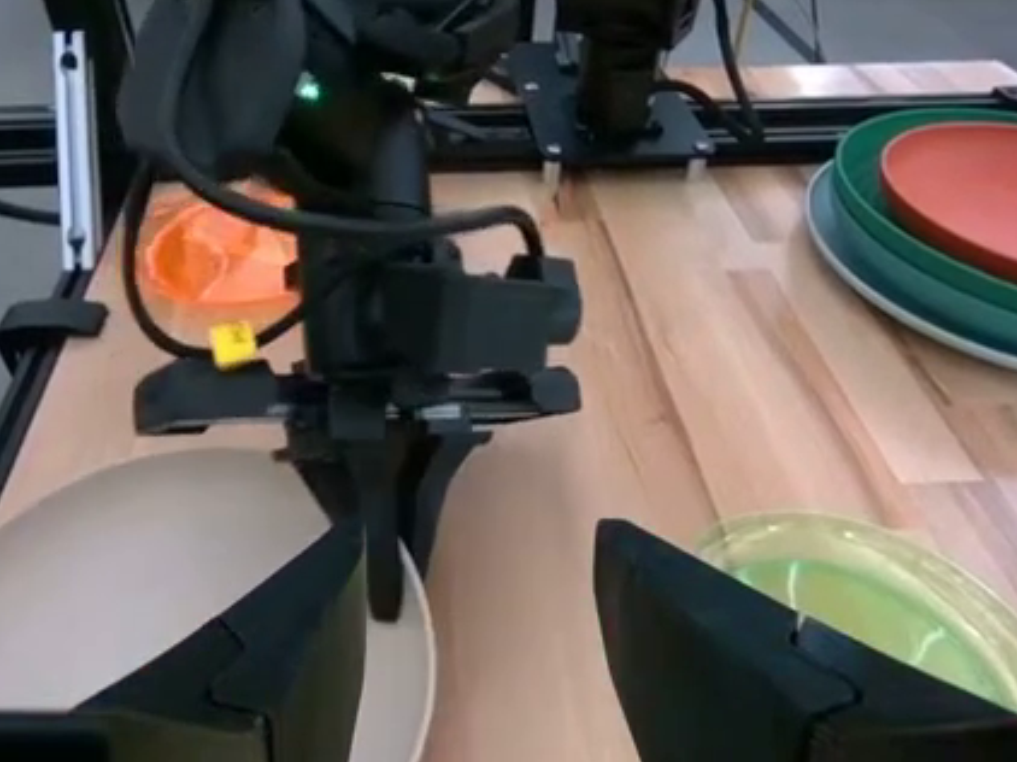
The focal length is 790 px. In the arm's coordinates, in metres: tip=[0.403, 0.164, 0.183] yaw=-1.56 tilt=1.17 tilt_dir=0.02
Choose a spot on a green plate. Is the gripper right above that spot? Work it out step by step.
Green plate: pixel (849, 575)
Spot straight below the gripper: below the image
Gap right in the image ≈ 0.165 m
Gap up in the image ≈ 0.125 m
Image right, in the arm's axes = (cos(yaw), sin(yaw)) = (cos(-1.56), sin(-1.56)) = (0.011, -1.000)
Image up, in the arm's axes = (-sin(yaw), cos(yaw)) = (1.000, 0.011)
Move = gap right * image right + gap up * image up = 0.165 * (0.011, -1.000) + 0.125 * (1.000, 0.011) = (0.127, -0.164) m
New position = tip + move = (0.403, 0.164) + (0.127, -0.164) = (0.530, 0.000) m
Length of the move = sqrt(0.127^2 + (-0.164)^2) = 0.207 m
Lined up (within 0.02 m)? 0.207 >= 0.02, so no
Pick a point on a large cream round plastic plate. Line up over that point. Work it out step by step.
Large cream round plastic plate: pixel (104, 575)
Spot straight below the gripper: below the image
Gap right in the image ≈ -0.147 m
Gap up in the image ≈ 0.125 m
Image right, in the arm's axes = (cos(yaw), sin(yaw)) = (cos(-1.56), sin(-1.56)) = (0.011, -1.000)
Image up, in the arm's axes = (-sin(yaw), cos(yaw)) = (1.000, 0.011)
Move = gap right * image right + gap up * image up = -0.147 * (0.011, -1.000) + 0.125 * (1.000, 0.011) = (0.123, 0.148) m
New position = tip + move = (0.403, 0.164) + (0.123, 0.148) = (0.526, 0.312) m
Length of the move = sqrt(0.123^2 + 0.148^2) = 0.192 m
Already lined up (within 0.02 m)? 0.192 >= 0.02, so no
